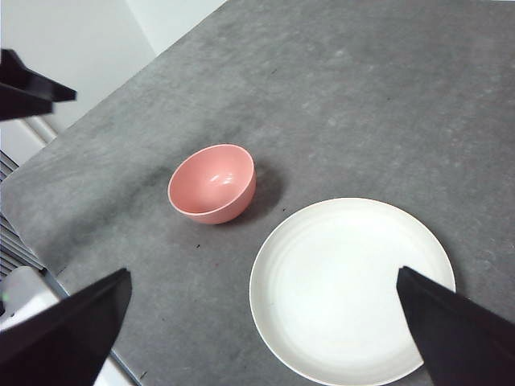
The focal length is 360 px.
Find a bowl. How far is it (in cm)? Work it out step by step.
Position in the image: (212, 186)
Edge pixels: (167, 191), (255, 178)
Size in pixels = sqrt((255 - 167)^2 + (191 - 178)^2) = 89 px
Physical size ≈ 12.1 cm
Depth = focal length * physical size / size in pixels = 360 * 12.1 / 89 = 48.9 cm
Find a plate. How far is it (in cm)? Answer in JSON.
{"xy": [327, 315], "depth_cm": 37.0}
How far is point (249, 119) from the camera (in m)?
0.619
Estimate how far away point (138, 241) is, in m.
0.519
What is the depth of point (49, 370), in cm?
8.4
